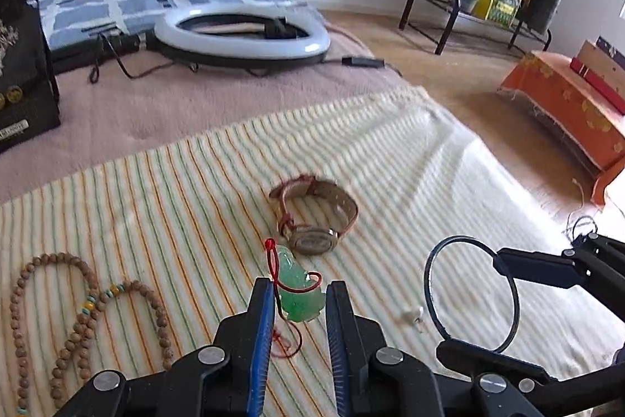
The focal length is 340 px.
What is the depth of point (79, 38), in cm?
43.6
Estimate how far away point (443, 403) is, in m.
0.060
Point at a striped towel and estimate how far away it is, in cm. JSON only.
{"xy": [180, 217], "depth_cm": 23.3}
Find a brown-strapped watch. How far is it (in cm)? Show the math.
Location: (310, 240)
Edges: (281, 182), (339, 239)
Size in the image = sqrt((339 - 281)^2 + (239 - 182)^2) = 81 px
Physical size ≈ 5.8 cm
Depth = focal length * physical size / size in the image = 340 * 5.8 / 81 = 24.3 cm
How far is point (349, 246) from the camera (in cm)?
24.8
